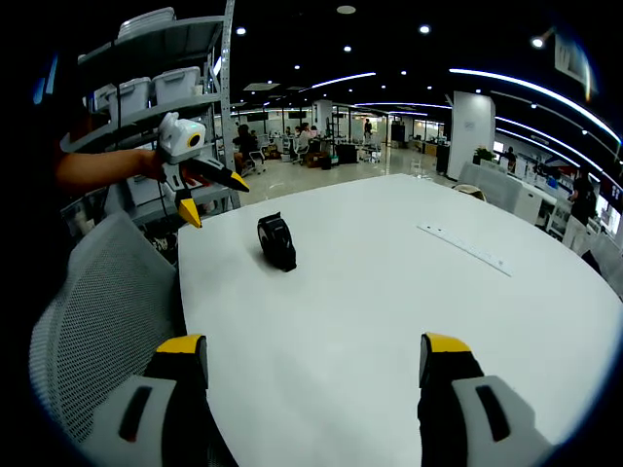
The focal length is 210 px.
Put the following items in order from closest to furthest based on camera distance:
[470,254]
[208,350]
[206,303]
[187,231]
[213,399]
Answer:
1. [213,399]
2. [208,350]
3. [206,303]
4. [470,254]
5. [187,231]

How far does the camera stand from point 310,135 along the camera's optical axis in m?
4.960

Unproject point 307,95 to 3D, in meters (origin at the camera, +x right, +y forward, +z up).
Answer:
(-0.251, 5.481, 4.724)

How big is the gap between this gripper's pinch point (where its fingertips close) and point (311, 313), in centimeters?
17.0

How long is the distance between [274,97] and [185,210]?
22.579 ft

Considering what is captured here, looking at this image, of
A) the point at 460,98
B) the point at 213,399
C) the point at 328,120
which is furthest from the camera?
the point at 328,120

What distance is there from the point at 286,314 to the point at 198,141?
31.8 cm

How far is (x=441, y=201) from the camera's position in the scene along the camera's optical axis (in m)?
0.705

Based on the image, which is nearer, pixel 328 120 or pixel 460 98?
pixel 460 98

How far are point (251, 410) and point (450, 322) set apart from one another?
0.297m

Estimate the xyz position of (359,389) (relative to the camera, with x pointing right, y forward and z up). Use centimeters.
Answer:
(5.1, 18.4, -16.8)

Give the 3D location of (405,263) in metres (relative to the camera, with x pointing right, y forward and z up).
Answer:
(0.182, 0.383, -0.045)

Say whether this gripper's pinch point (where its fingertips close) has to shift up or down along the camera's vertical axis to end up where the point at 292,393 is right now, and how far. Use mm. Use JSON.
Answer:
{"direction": "down", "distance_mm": 109}

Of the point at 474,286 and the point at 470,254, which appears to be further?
the point at 470,254

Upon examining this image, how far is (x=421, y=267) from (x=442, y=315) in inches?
4.94

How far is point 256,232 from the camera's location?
0.513m

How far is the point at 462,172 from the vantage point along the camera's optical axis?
3.382ft

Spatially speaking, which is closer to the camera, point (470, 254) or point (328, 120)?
point (470, 254)

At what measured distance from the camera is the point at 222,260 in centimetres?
40.9

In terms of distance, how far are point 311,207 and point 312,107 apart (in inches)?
255.87

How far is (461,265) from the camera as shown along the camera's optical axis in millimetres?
365

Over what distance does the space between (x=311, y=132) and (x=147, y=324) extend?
566.0 cm

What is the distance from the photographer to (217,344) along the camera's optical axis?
0.234 metres

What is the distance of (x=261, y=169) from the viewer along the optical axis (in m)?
4.738

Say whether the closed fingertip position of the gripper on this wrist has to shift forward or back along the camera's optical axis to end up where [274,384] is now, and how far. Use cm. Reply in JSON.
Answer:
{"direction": "forward", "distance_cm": 6.6}

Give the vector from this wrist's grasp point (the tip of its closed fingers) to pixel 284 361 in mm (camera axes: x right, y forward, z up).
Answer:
(-41, 95, -86)

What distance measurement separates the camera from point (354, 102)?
5.496m
